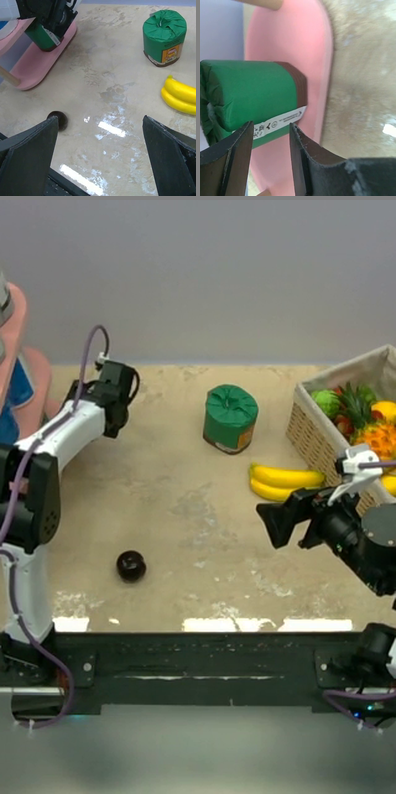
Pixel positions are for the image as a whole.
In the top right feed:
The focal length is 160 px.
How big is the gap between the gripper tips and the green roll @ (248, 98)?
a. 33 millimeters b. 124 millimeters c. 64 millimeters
a.
